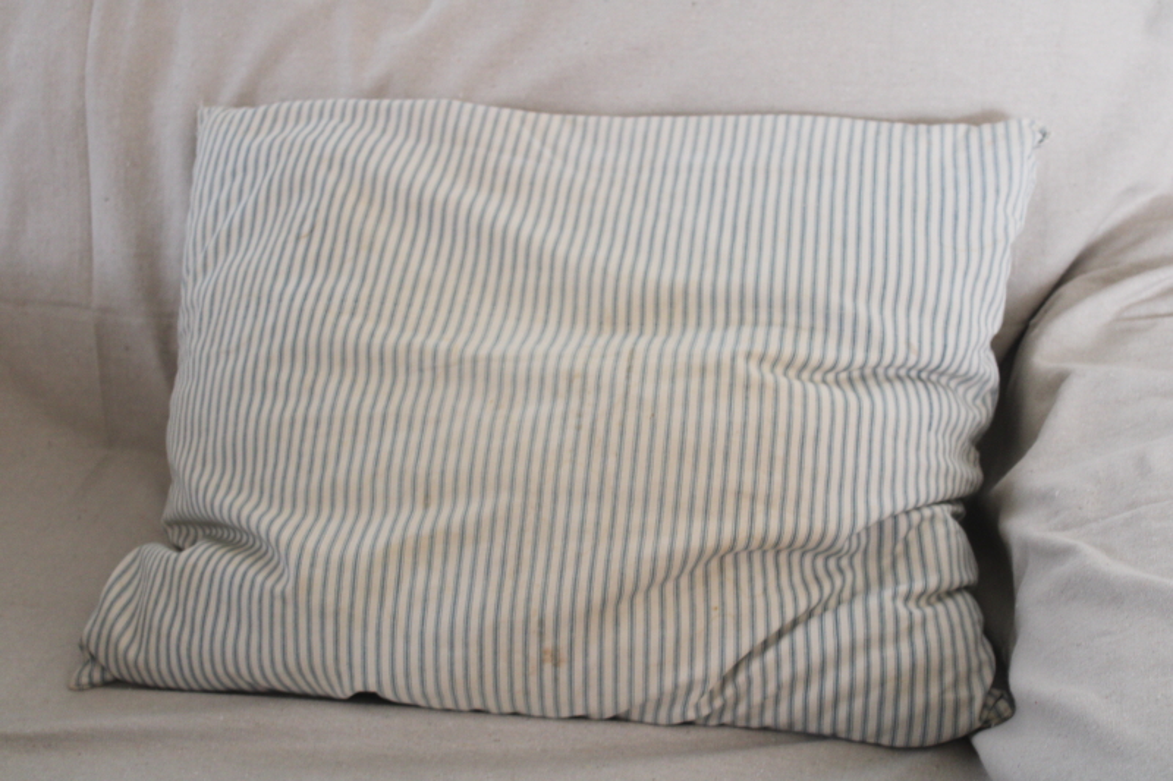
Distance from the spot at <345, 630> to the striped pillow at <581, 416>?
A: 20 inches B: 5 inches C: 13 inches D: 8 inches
D

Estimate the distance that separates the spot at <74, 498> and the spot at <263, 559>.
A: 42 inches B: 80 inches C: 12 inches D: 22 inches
C

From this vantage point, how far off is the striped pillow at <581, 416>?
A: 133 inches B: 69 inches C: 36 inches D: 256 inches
C

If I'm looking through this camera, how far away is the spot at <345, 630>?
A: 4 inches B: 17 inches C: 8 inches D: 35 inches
D

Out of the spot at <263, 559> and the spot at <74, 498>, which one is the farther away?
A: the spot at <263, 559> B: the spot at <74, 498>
B

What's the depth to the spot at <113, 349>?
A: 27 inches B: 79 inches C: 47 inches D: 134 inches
C

